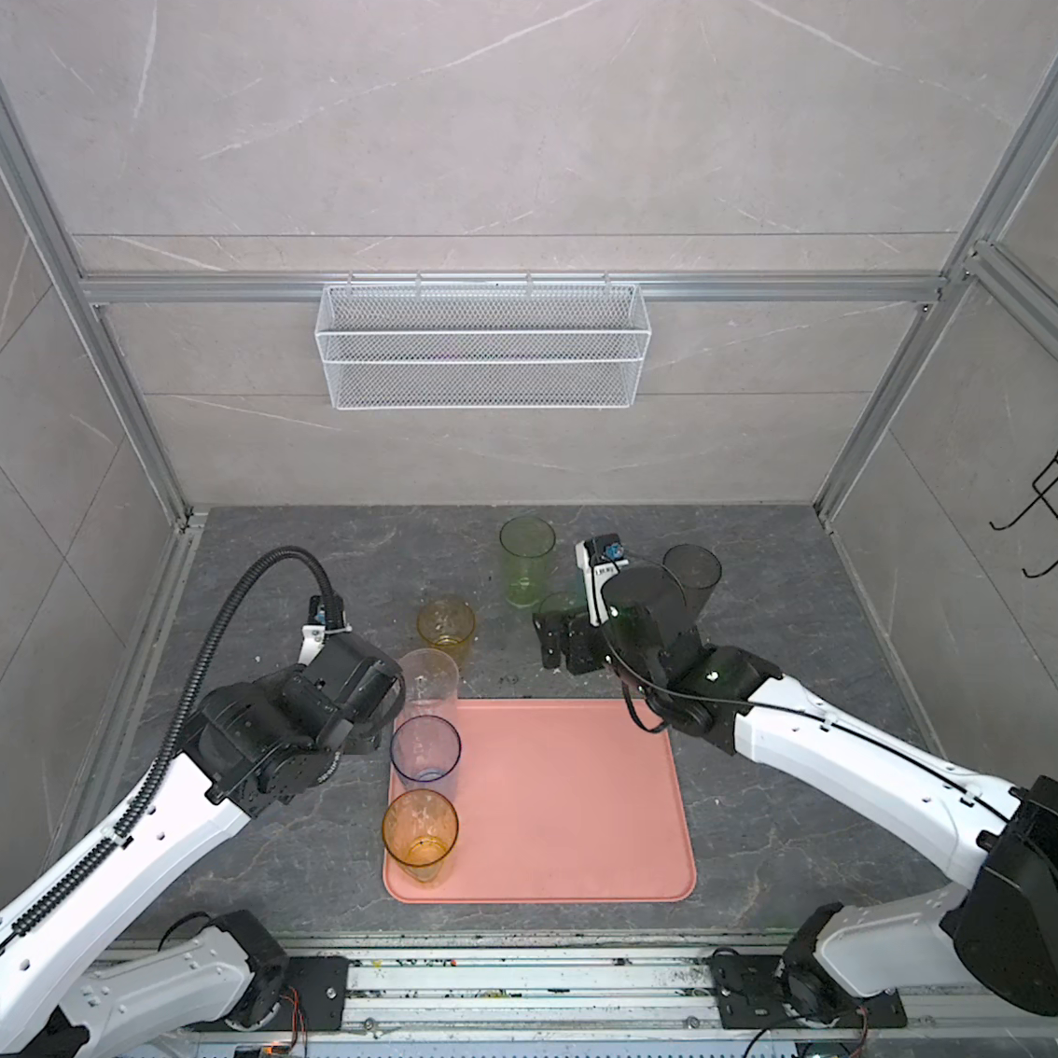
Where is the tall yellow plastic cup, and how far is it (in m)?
(422, 833), 0.837 m
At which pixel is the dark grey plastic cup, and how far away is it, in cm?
(691, 579), 94.2 cm
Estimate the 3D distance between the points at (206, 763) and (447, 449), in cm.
80.5
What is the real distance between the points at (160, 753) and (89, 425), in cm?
72.1
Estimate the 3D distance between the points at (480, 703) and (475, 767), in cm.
10.2
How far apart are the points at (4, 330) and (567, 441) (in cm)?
80.5
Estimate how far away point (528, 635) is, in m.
1.066
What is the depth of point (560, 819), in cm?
87.3
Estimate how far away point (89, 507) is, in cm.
100.3
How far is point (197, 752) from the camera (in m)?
0.458
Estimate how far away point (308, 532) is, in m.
1.205
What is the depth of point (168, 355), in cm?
104.0
